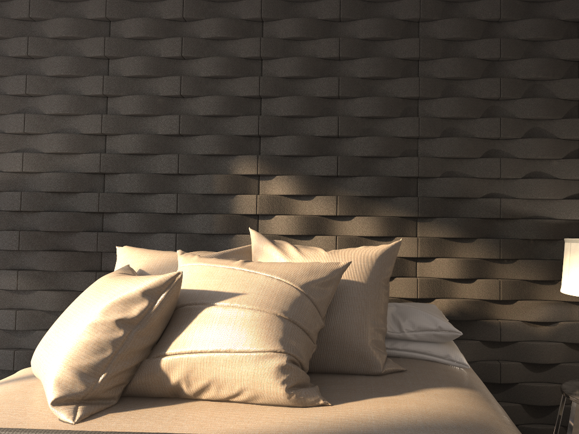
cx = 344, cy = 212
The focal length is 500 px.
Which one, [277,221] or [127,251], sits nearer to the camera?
[127,251]

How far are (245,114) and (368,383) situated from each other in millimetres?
1502

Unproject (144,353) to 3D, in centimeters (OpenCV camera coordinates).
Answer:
(-58, 41, 145)

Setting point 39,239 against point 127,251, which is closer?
point 127,251

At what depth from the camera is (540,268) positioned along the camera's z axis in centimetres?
241

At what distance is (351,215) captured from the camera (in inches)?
97.0

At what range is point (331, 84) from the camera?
2490mm

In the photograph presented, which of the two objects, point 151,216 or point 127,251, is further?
point 151,216

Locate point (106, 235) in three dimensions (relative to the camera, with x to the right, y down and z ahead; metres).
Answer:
(-1.19, 0.12, 2.49)

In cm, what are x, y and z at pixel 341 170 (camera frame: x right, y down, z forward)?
(-1, -20, 247)

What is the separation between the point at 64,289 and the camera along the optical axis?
252cm

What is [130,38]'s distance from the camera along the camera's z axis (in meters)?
2.56

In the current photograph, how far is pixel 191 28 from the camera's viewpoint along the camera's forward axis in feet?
8.41

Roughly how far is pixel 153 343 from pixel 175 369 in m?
0.12

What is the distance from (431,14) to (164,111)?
1.43 meters

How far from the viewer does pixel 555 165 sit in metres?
2.46

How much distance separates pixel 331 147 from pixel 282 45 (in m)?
0.58

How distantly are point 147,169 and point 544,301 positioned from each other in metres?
2.08

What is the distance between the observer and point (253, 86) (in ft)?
8.21

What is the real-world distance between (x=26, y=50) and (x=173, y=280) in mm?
1884

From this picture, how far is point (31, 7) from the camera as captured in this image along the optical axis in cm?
256
